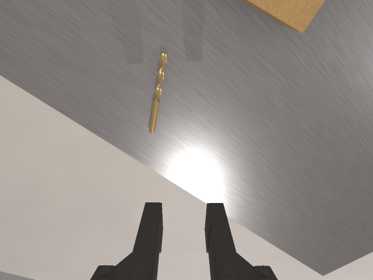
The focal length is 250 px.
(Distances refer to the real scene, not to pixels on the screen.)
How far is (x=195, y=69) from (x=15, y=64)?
0.393 ft

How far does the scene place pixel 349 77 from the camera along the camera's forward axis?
0.180 m

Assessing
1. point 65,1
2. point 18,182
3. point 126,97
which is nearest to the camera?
point 65,1

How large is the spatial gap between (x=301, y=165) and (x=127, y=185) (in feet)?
0.527

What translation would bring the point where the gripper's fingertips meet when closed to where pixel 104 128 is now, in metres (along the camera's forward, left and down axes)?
(0.047, 0.063, -0.054)

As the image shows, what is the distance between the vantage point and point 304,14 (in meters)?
0.132

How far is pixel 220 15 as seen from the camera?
0.502ft

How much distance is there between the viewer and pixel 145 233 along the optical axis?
12.2 centimetres

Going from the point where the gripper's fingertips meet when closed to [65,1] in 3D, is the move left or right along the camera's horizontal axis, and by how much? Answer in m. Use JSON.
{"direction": "left", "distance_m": 0.070}

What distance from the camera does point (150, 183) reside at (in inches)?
8.98

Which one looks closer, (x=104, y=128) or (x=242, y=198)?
(x=104, y=128)

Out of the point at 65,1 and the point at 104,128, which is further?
the point at 104,128

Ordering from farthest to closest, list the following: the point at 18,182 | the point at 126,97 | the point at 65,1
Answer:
the point at 18,182 > the point at 126,97 > the point at 65,1

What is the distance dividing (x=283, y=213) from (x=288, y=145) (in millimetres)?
90

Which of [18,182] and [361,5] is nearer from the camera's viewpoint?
[361,5]

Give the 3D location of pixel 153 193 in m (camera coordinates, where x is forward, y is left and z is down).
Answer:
(0.236, 0.032, 0.052)

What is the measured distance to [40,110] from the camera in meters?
0.183

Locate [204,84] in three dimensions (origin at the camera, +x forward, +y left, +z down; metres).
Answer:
(0.177, -0.013, -0.040)

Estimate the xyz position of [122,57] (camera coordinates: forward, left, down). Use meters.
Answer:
(0.164, 0.043, -0.055)

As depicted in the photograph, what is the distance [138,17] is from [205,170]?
0.133 metres

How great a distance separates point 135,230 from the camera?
264 mm

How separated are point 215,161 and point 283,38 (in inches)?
4.30

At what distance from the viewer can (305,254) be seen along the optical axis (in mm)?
304

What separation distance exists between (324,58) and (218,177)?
0.413 ft

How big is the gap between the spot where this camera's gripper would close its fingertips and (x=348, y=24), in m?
0.161

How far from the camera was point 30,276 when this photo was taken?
30.2cm
